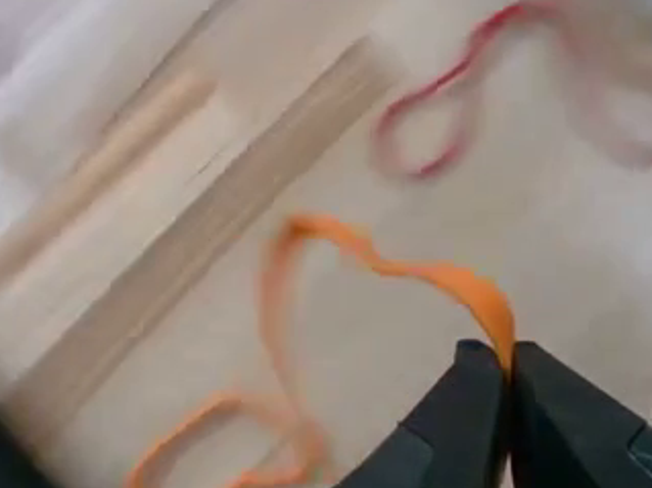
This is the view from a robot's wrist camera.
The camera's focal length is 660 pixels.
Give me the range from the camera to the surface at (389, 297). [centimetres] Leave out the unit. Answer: 24.6
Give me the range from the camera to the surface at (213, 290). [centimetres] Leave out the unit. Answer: 26.2
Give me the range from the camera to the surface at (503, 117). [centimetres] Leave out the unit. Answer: 23.5
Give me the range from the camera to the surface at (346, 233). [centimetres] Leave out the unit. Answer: 25.0
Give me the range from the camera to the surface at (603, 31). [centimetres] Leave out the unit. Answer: 22.6
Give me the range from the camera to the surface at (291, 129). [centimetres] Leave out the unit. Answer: 25.5
